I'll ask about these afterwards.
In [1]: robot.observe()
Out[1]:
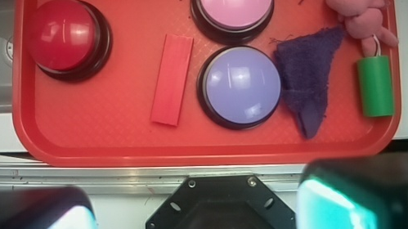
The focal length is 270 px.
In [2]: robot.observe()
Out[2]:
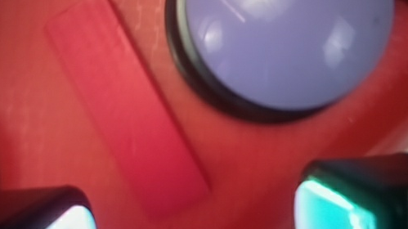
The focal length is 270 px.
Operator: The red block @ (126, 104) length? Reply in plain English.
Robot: Approximately 91mm.
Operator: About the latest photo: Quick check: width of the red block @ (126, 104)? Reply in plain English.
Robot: Probably around 29mm.
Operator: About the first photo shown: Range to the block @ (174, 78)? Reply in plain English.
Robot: 272mm from the camera.
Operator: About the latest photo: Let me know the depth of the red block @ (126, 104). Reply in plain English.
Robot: The red block @ (126, 104) sits about 107mm away.
